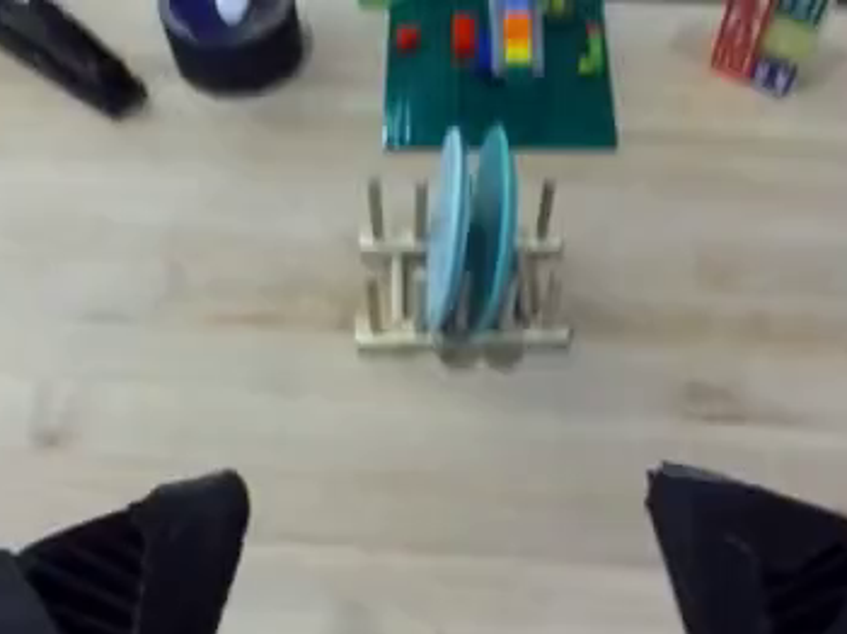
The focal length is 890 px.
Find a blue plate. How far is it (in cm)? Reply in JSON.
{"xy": [448, 197], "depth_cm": 45.7}
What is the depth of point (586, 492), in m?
0.495
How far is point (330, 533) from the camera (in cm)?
48.4
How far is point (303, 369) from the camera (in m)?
0.529
